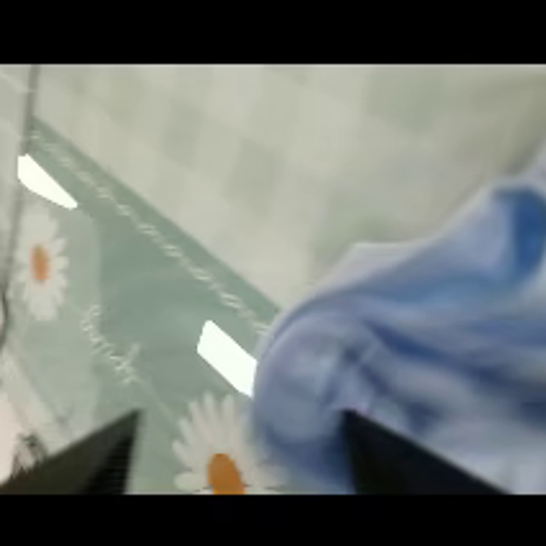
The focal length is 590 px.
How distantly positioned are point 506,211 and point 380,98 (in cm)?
8.7

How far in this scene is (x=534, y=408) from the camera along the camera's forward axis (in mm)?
245

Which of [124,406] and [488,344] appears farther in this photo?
[124,406]

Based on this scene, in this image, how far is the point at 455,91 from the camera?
0.263 m

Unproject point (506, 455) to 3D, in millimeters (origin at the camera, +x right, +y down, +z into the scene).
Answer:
(99, 77, 252)

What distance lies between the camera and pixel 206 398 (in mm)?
405

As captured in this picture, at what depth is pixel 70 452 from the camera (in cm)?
15.0

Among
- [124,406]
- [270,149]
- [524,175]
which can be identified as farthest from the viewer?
[124,406]

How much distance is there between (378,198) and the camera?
29.4cm

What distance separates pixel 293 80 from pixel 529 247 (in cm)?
16.1

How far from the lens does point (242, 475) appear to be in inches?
14.90

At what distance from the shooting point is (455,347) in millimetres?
258

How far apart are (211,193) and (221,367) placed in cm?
11.6

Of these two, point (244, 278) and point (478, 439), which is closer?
point (478, 439)

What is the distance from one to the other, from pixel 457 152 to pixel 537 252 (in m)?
0.058

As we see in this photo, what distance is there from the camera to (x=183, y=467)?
0.431m

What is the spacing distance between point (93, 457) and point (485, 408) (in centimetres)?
17.6

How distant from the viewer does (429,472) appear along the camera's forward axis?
14.3 cm

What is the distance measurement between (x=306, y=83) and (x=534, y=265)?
15.7 centimetres

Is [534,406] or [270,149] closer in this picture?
[534,406]

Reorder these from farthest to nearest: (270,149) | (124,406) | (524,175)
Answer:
(124,406), (270,149), (524,175)

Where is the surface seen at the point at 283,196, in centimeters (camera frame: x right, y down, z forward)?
(0.6, -4.4, 34.3)

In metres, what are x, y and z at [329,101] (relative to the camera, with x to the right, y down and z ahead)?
(0.029, -0.089, 0.313)
